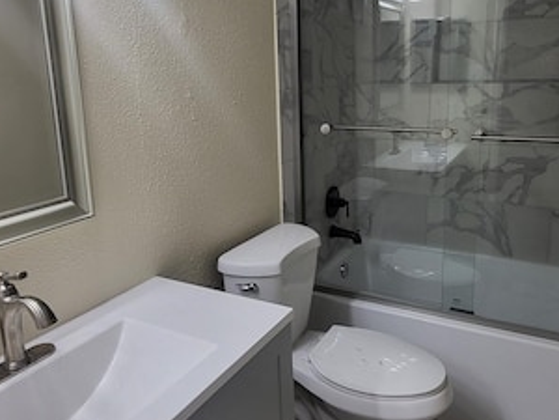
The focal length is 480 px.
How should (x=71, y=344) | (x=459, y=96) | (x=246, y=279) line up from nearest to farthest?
(x=71, y=344), (x=246, y=279), (x=459, y=96)

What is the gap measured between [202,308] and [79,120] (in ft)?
1.81

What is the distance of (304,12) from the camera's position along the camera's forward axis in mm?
1982

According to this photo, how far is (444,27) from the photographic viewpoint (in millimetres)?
2163

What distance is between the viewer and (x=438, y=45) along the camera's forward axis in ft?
7.27

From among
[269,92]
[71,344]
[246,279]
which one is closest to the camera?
[71,344]

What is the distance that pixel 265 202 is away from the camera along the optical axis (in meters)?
1.94

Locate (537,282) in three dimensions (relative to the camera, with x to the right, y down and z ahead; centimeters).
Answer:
(121, 33, 219)

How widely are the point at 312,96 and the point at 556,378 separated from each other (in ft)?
4.82

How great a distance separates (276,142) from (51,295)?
3.44 ft

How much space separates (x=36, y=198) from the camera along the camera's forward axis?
112cm

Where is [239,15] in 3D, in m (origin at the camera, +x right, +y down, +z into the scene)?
(-0.14, -0.70, 1.64)

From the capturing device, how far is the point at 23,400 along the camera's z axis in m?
1.02

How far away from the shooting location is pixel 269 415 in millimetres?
1178

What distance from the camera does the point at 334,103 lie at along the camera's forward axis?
223cm

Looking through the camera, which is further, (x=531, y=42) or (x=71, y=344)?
(x=531, y=42)

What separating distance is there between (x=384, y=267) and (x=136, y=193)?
141cm

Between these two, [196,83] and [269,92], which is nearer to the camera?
[196,83]

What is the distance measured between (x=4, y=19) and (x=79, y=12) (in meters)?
0.18

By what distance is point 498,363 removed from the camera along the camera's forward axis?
1.83 meters

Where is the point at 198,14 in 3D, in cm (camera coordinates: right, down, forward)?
(-25, -62, 147)

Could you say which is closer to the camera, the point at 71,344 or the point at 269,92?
the point at 71,344

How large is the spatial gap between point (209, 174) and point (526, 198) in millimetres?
1627
